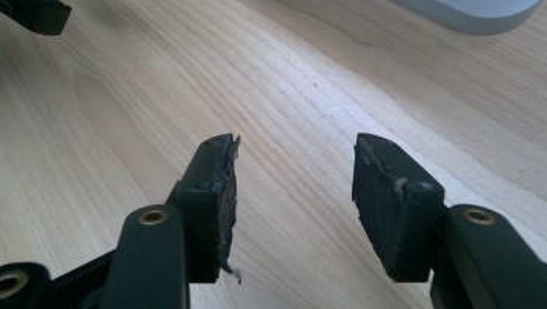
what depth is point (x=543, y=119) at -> 0.138 m, roughly.
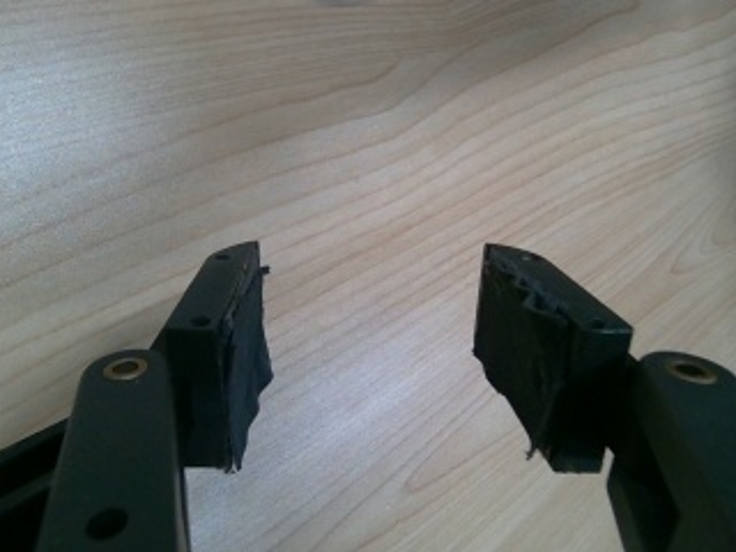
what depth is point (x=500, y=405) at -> 0.192 m, roughly.
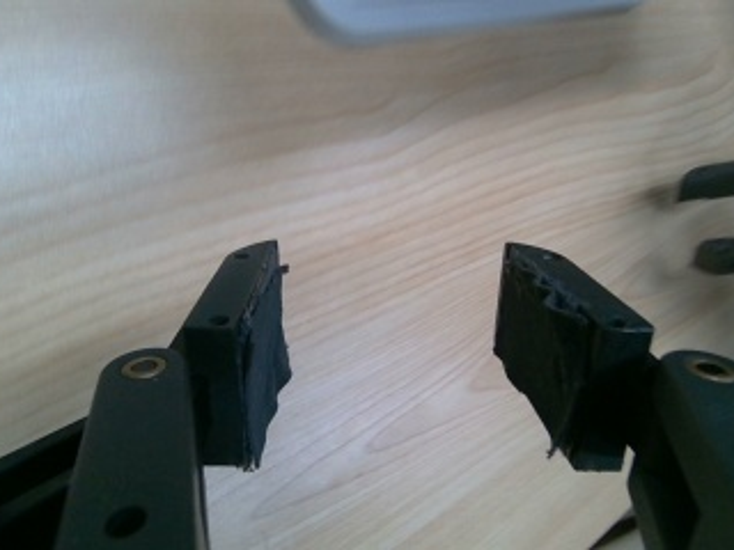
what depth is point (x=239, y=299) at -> 0.083 m, roughly.
